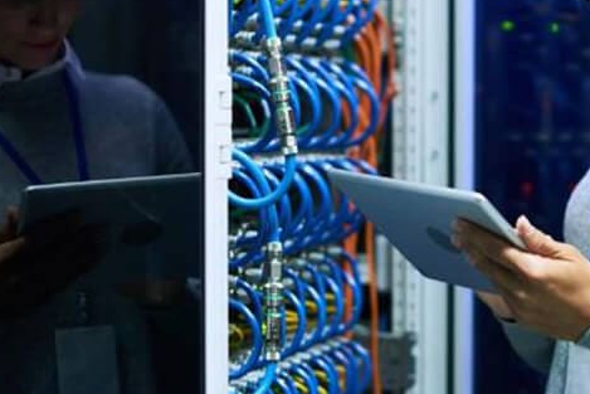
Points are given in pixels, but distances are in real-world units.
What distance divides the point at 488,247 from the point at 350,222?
3.11 feet

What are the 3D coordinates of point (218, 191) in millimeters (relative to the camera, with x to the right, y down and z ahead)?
(-104, -7, 1527)

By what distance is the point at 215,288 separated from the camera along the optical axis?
5.02 ft

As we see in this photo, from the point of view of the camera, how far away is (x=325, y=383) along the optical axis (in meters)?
2.14

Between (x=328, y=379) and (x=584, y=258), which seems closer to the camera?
(x=584, y=258)

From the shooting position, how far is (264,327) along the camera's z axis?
1.86 metres

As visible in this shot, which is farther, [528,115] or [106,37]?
[528,115]

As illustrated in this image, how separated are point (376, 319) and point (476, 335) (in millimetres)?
228

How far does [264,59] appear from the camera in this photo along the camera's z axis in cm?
186

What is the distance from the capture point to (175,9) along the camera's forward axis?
1468mm

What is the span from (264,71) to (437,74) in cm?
61

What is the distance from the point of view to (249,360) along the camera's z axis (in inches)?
72.5

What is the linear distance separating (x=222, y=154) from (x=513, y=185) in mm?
1018

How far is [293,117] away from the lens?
77.2 inches

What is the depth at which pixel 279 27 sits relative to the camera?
189 centimetres

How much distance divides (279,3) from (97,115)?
608mm

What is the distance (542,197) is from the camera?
234 cm

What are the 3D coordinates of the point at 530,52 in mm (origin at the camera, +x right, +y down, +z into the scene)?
(503, -309, 2325)

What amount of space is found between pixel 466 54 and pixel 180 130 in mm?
1033

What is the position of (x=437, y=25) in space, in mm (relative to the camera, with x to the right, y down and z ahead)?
(304, -366, 2339)
